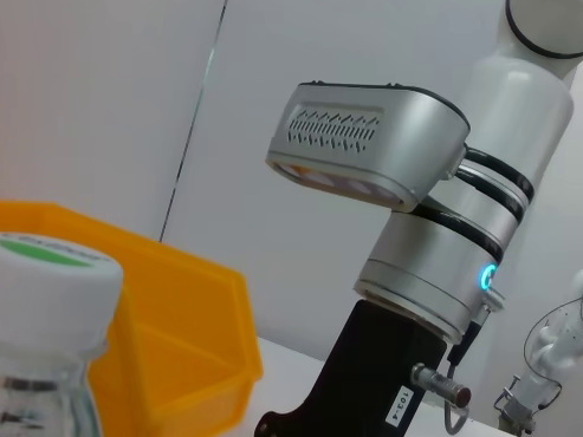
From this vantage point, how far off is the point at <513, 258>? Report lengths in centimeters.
78.9

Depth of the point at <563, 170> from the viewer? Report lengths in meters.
2.299

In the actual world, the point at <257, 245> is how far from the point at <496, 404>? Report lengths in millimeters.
1476

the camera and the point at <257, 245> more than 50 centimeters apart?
yes

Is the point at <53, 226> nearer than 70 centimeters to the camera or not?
yes

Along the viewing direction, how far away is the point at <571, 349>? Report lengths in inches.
73.3

